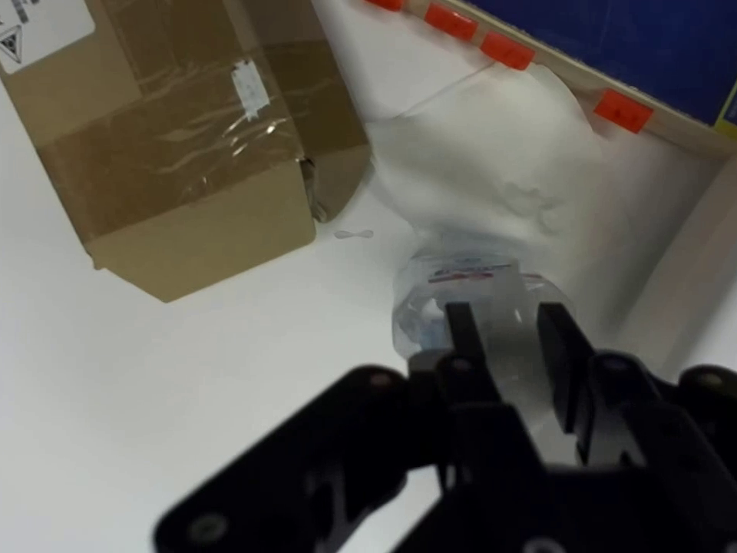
How much distance separates the camera from the cream sheet at (487, 160) in centimetres?
Answer:
About 31.2 centimetres.
depth of pixel (28, 31)
In centimetres, please.
Answer:
About 26.3 centimetres.
From where this photo was taken, how far away is pixel (498, 119) in centimetres?
Answer:
About 30.8 centimetres.
What distance is pixel (1, 237) from the camera at in centimetres?
Answer:
About 33.1 centimetres.
